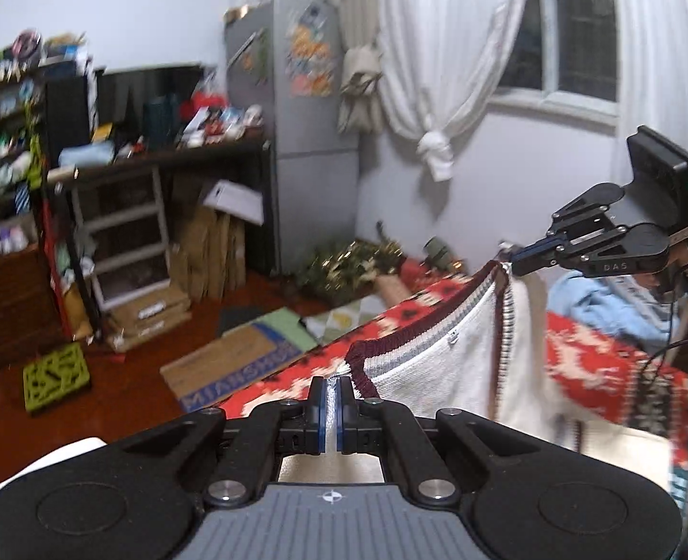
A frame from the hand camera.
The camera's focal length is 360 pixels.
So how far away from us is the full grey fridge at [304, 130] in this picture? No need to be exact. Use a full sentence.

The depth at the full grey fridge at [304, 130] is 1.6 m.

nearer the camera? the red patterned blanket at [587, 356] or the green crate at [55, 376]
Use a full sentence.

Between the green crate at [55, 376] and the red patterned blanket at [587, 356], the nearer to the camera turns out to be the red patterned blanket.

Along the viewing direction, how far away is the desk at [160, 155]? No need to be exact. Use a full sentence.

Relative to the camera, the desk at [160, 155] sits at a depth of 1.2 m.

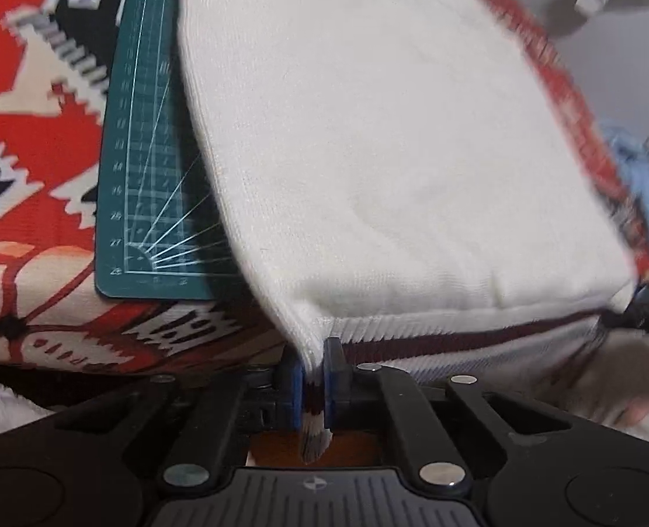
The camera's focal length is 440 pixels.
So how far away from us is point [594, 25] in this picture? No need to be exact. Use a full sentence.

The depth at point [594, 25] is 1.2 m.

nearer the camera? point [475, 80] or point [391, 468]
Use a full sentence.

Between point [391, 468] and point [475, 80], the nearer to the camera turns out to be point [391, 468].

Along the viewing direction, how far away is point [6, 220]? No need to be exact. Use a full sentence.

Relative to the camera, point [6, 220] sits at a depth of 0.1 m.

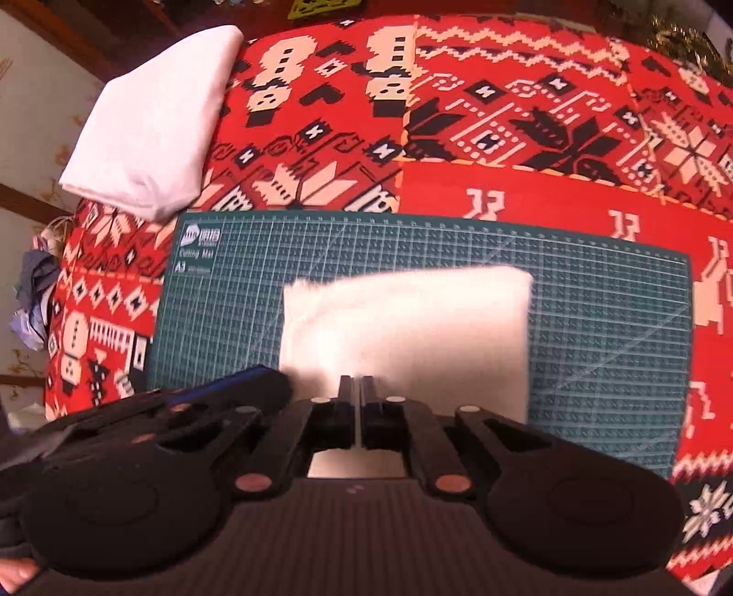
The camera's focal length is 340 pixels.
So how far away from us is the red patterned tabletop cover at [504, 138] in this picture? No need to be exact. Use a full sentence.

The depth at the red patterned tabletop cover at [504, 138] is 0.2 m.

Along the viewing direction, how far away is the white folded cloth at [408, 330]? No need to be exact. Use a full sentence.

Relative to the camera, the white folded cloth at [408, 330] sits at a depth of 0.2 m.

